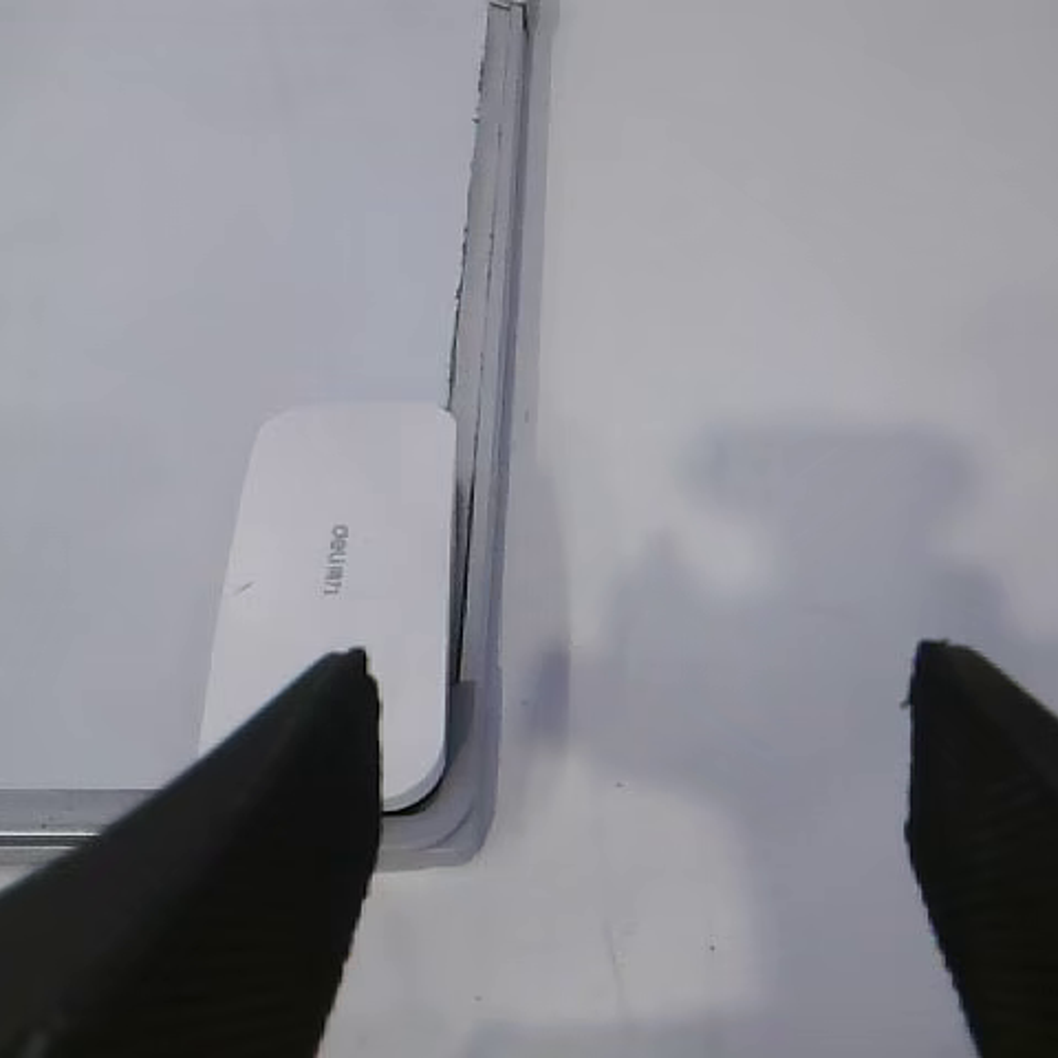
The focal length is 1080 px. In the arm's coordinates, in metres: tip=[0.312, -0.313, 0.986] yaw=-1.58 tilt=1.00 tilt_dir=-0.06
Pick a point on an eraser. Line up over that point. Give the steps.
Eraser: pixel (342, 598)
Where the gripper would land: (578, 990)
Gap right in the picture: about -0.068 m
Gap up in the picture: about 0.093 m
Picture right, in the arm's axes = (cos(yaw), sin(yaw)) = (cos(-1.58), sin(-1.58)) = (-0.009, -1.000)
Picture up, in the arm's axes = (-sin(yaw), cos(yaw)) = (1.000, -0.009)
Move = gap right * picture right + gap up * picture up = -0.068 * (-0.009, -1.000) + 0.093 * (1.000, -0.009) = (0.094, 0.067) m
Goal = tip + move = (0.312, -0.313) + (0.094, 0.067) = (0.406, -0.246) m
Distance to move = sqrt(0.094^2 + 0.067^2) = 0.115 m
Already lined up (within 0.02 m)? 0.115 >= 0.02, so no
